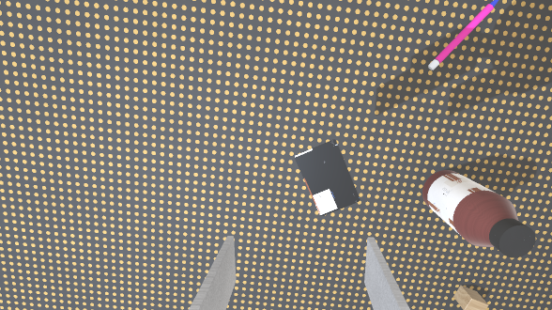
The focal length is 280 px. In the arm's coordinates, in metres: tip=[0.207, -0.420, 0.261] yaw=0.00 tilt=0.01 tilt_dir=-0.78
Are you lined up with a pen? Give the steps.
Pen: pixel (463, 34)
Going straight down, the gripper lands at: (299, 156)
Error right in the picture ≈ 0.174 m
Error up in the picture ≈ 0.138 m
Picture right, in the arm's axes = (cos(yaw), sin(yaw)) = (cos(0.00), sin(0.00)) = (1.000, 0.000)
Picture up, in the arm's axes = (-sin(yaw), cos(yaw)) = (0.000, 1.000)
Move = error right × picture right + error up × picture up = 0.174 × (1.000, 0.000) + 0.138 × (0.000, 1.000) = (0.174, 0.138) m
New position = tip + move = (0.207, -0.420) + (0.174, 0.138) = (0.381, -0.282) m
Length of the move = √(0.174² + 0.138²) = 0.222 m
Lined up (within 0.02 m)? 0.222 ≥ 0.02, so no
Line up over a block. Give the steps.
Block: pixel (470, 301)
Going straight down, the gripper lands at: (299, 156)
Error right in the picture ≈ 0.221 m
Error up in the picture ≈ -0.181 m
Picture right, in the arm's axes = (cos(yaw), sin(yaw)) = (cos(0.00), sin(0.00)) = (1.000, 0.000)
Picture up, in the arm's axes = (-sin(yaw), cos(yaw)) = (0.000, 1.000)
Move = error right × picture right + error up × picture up = 0.221 × (1.000, 0.000) + (-0.181) × (0.000, 1.000) = (0.221, -0.181) m
New position = tip + move = (0.207, -0.420) + (0.221, -0.181) = (0.428, -0.601) m
Length of the move = √(0.221² + (-0.181)²) = 0.286 m
Lined up already (within 0.02 m)? 0.286 ≥ 0.02, so no
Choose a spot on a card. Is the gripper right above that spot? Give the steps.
Card: pixel (327, 178)
Going straight down, the gripper lands at: (299, 156)
Error right in the picture ≈ 0.035 m
Error up in the picture ≈ -0.027 m
Picture right, in the arm's axes = (cos(yaw), sin(yaw)) = (cos(0.00), sin(0.00)) = (1.000, 0.000)
Picture up, in the arm's axes = (-sin(yaw), cos(yaw)) = (0.000, 1.000)
Move = error right × picture right + error up × picture up = 0.035 × (1.000, 0.000) + (-0.027) × (0.000, 1.000) = (0.035, -0.027) m
New position = tip + move = (0.207, -0.420) + (0.035, -0.027) = (0.242, -0.447) m
Length of the move = √(0.035² + (-0.027)²) = 0.044 m
Lined up (within 0.02 m)? 0.044 ≥ 0.02, so no
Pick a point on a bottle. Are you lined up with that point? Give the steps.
Bottle: pixel (478, 213)
Going straight down, the gripper lands at: (299, 156)
Error right in the picture ≈ 0.164 m
Error up in the picture ≈ -0.030 m
Picture right, in the arm's axes = (cos(yaw), sin(yaw)) = (cos(0.00), sin(0.00)) = (1.000, 0.000)
Picture up, in the arm's axes = (-sin(yaw), cos(yaw)) = (0.000, 1.000)
Move = error right × picture right + error up × picture up = 0.164 × (1.000, 0.000) + (-0.030) × (0.000, 1.000) = (0.164, -0.030) m
New position = tip + move = (0.207, -0.420) + (0.164, -0.030) = (0.371, -0.450) m
Length of the move = √(0.164² + (-0.030)²) = 0.167 m
Lined up (within 0.02 m)? 0.167 ≥ 0.02, so no
